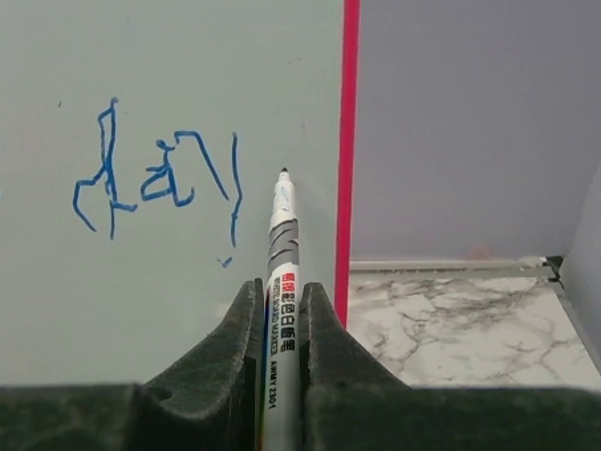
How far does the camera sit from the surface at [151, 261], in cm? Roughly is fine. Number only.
23

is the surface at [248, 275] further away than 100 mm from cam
Yes.

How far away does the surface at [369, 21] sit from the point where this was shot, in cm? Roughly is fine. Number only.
48

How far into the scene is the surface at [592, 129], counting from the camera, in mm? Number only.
547

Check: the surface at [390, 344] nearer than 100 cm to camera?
Yes.

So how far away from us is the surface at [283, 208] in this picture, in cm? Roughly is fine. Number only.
18

